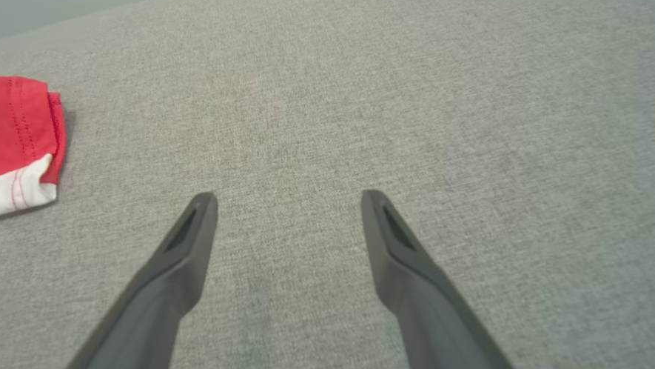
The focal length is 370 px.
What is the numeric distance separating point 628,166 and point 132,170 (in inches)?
8.44

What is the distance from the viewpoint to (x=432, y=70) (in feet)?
0.667

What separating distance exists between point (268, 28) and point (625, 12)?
0.713 feet

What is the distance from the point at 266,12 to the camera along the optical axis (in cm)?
26.3

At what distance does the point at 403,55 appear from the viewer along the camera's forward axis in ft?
0.701

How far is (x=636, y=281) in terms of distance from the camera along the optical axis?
133 mm

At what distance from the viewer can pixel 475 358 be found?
0.067m

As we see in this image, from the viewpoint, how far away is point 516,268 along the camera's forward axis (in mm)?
137

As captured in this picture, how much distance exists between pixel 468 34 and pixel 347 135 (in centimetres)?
10.9

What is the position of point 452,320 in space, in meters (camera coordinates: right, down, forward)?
(0.023, 0.026, 0.074)

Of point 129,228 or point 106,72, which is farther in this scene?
point 106,72

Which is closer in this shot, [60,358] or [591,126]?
[60,358]

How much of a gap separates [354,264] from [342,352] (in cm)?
3.0

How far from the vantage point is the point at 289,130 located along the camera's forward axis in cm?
17.9

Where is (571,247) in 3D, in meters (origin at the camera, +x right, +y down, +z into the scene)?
(0.085, 0.022, 0.141)

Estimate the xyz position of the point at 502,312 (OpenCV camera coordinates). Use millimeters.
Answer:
(56, 41, 129)

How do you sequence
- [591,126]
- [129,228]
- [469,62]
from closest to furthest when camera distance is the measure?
[129,228], [591,126], [469,62]

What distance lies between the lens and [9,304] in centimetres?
13.0

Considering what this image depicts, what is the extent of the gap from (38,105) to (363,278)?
0.191 m

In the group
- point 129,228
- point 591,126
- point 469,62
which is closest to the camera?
point 129,228

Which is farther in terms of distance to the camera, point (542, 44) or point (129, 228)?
point (542, 44)

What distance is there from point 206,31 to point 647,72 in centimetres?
25.5

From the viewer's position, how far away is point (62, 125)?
0.181m
